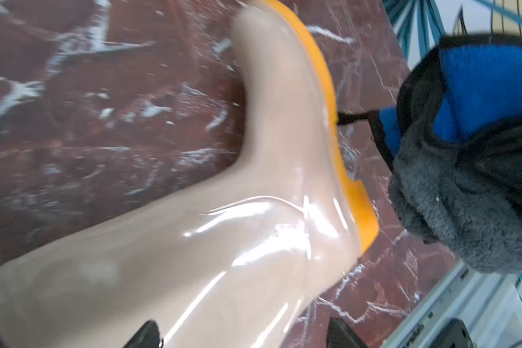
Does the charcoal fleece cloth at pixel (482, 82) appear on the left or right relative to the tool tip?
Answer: right
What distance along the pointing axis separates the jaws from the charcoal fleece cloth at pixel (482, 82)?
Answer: roughly 86 mm
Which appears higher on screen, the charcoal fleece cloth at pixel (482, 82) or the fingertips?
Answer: the charcoal fleece cloth at pixel (482, 82)
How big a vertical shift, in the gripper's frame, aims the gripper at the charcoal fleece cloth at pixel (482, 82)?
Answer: up: 78 mm
